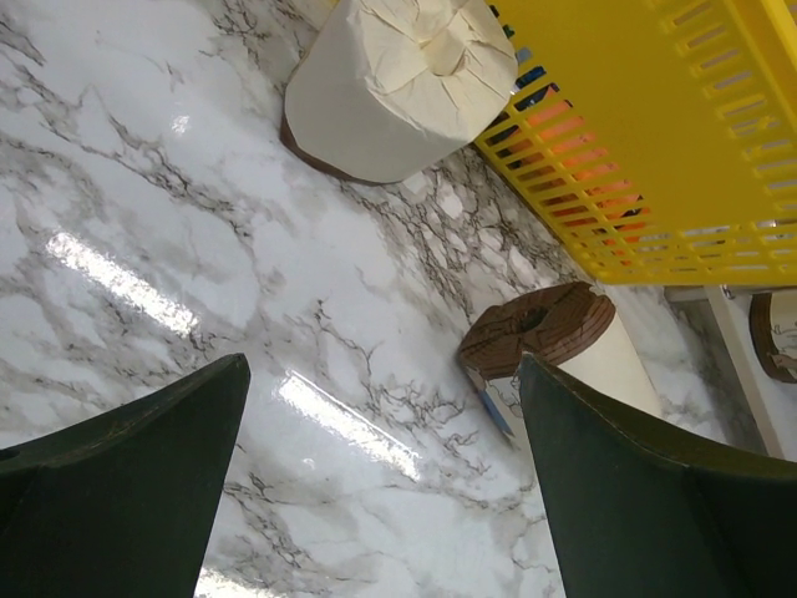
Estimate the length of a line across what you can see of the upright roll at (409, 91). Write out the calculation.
Real size ≈ 14.2 cm
Opposite edges: (285, 91), (512, 91)
Apparent size = 512 - 285 = 227 px
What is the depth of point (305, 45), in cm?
35.1
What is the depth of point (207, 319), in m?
0.298
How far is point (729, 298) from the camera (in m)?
0.512
